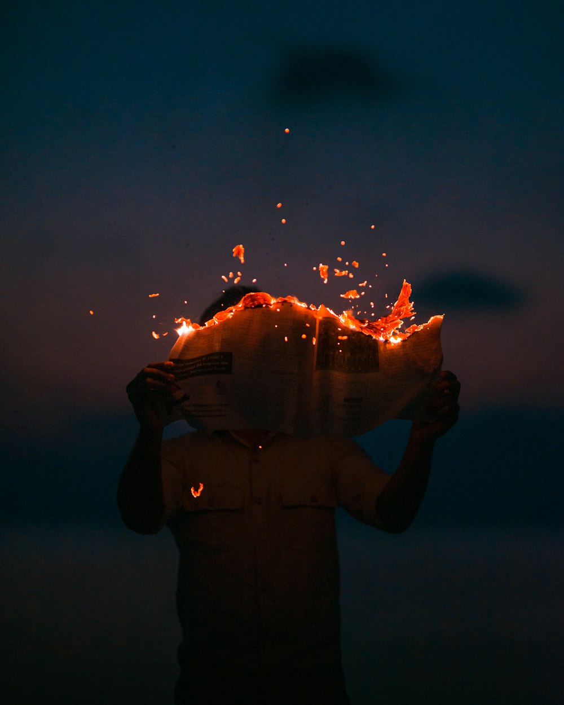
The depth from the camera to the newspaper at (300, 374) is 63.5 inches.
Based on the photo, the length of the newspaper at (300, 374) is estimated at 22.0 inches.
